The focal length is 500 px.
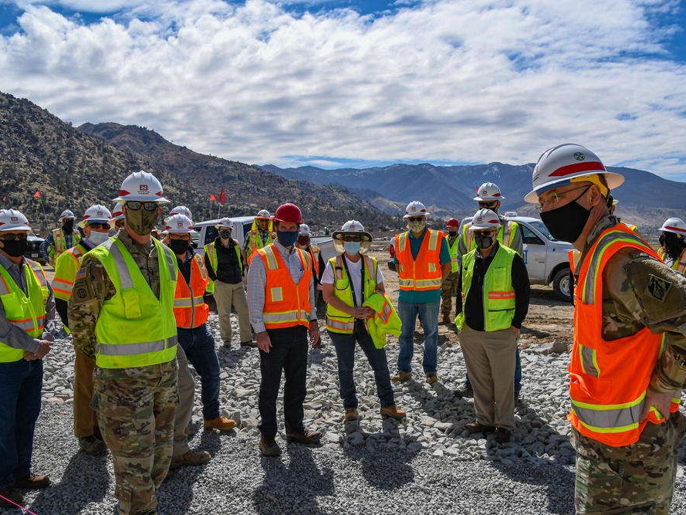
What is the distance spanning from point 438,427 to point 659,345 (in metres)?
3.42

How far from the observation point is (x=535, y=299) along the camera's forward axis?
12.5m

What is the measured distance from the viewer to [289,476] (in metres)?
4.17

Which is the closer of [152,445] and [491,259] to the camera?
[152,445]

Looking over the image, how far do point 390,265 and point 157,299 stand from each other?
4.52 meters

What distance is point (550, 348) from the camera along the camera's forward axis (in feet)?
24.7

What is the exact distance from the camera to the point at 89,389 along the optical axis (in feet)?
15.3

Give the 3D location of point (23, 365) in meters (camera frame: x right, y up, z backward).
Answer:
(-2.46, -0.83, -3.92)

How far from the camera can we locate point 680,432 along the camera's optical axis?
219 centimetres

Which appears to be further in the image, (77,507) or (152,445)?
(77,507)

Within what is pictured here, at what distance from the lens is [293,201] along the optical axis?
7692 centimetres

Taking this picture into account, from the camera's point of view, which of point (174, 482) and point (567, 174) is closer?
point (567, 174)

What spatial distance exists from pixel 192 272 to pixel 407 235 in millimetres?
2946

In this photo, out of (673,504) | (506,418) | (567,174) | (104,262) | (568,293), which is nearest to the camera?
(567,174)

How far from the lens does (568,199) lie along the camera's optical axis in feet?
7.41

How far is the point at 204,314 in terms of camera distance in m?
5.04

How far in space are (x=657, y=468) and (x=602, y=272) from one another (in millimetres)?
863

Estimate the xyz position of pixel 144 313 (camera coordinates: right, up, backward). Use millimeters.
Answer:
(-1212, -340, -3101)

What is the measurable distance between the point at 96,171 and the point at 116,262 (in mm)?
54207

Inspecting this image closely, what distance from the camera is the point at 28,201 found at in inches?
1489

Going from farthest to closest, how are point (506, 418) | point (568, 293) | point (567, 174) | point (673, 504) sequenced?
point (568, 293)
point (506, 418)
point (673, 504)
point (567, 174)

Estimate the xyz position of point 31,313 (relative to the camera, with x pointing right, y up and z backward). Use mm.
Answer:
(-2453, -444, -4014)

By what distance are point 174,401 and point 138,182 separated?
1442 mm
